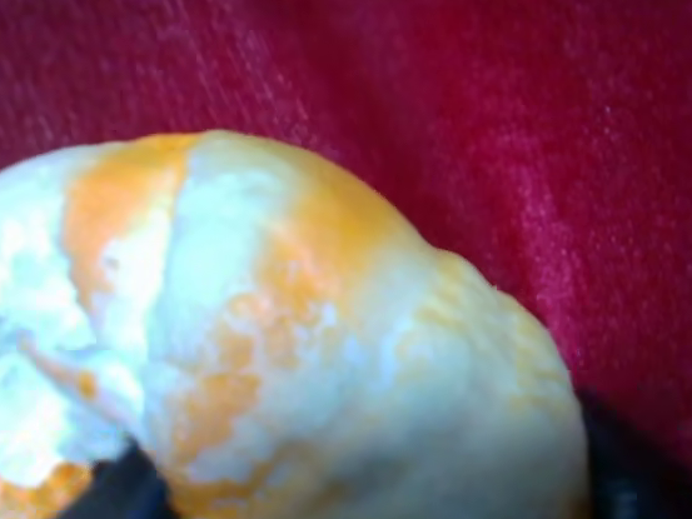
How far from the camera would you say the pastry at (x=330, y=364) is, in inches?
Approx. 3.2 in
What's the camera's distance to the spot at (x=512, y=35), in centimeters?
Approx. 12.1 cm
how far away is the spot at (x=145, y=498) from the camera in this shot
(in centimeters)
Approx. 8.0 cm
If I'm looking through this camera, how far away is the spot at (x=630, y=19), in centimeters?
Approx. 12.2 cm
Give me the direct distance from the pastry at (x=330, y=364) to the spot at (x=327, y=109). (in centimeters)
Approx. 5.4 cm
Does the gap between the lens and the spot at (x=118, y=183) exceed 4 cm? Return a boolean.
True
